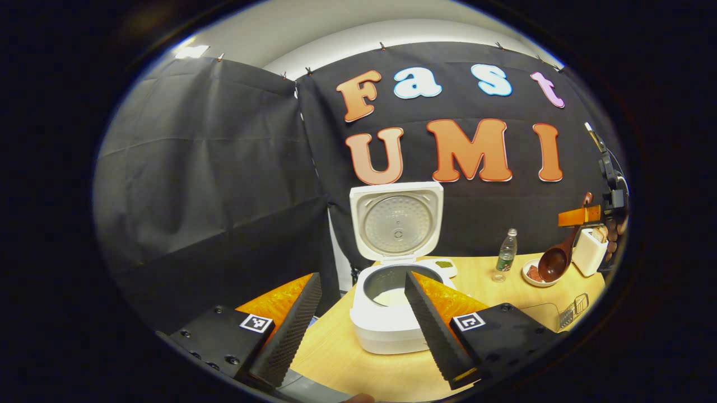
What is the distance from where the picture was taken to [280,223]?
0.765m

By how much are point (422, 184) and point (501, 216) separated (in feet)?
1.678

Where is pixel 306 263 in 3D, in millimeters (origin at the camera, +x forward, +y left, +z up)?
(953, 301, -392)

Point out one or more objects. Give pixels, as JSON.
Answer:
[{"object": "wooden spoon", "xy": [554, 262]}, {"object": "plate", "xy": [527, 278]}, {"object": "open rice cooker", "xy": [392, 304]}]

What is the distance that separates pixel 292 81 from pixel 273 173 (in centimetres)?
93.7

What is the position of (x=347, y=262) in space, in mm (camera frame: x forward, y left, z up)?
(1275, 84, -498)

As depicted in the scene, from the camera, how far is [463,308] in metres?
0.076

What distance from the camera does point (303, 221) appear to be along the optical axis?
0.932m

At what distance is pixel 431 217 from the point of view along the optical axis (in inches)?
17.78

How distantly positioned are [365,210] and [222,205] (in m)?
0.494

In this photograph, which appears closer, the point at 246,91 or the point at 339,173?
the point at 246,91

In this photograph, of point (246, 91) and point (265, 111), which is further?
point (265, 111)

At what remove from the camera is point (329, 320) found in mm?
439

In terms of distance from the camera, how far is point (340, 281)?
1381 millimetres

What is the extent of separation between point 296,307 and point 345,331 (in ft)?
1.506

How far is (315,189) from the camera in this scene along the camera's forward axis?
1075 millimetres

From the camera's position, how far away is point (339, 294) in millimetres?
1331

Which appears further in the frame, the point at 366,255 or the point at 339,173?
the point at 339,173
